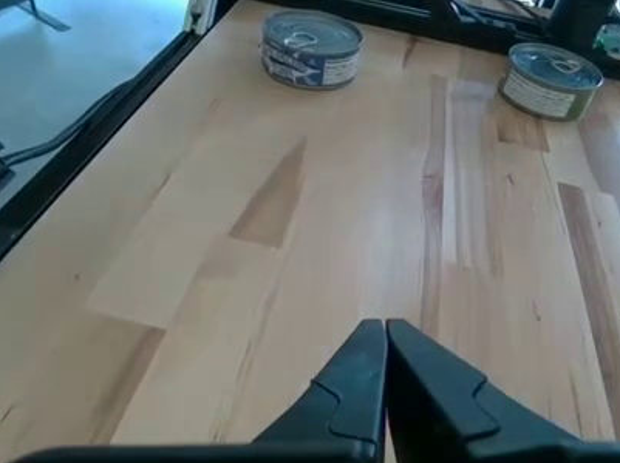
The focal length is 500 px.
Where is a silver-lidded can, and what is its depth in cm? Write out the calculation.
Position in the image: (310, 43)
Opposite edges: (262, 50), (359, 50)
Size in the image = 359 - 262 = 97 px
Physical size ~ 8.0 cm
Depth = focal length * physical size / size in the image = 500 * 8.0 / 97 = 41.2 cm
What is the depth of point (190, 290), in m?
0.257
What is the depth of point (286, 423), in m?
0.063
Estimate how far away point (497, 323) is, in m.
0.274
